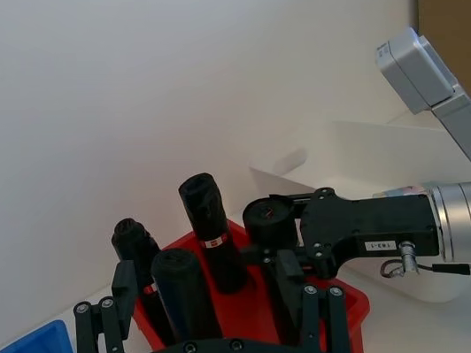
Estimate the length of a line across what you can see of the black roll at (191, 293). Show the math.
Actual size: about 3.9 cm
Endpoints: (163, 304), (208, 288)
Size in the image = sqrt((208 - 163)^2 + (304 - 288)^2) = 48 px
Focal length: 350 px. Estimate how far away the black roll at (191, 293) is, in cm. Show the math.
Depth = focal length * actual size / size in the image = 350 * 3.9 / 48 = 28.4 cm
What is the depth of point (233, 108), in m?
0.60
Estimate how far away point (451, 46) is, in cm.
72.4
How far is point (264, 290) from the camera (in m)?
0.44
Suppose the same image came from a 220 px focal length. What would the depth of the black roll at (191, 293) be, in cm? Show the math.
Depth = focal length * actual size / size in the image = 220 * 3.9 / 48 = 17.9 cm
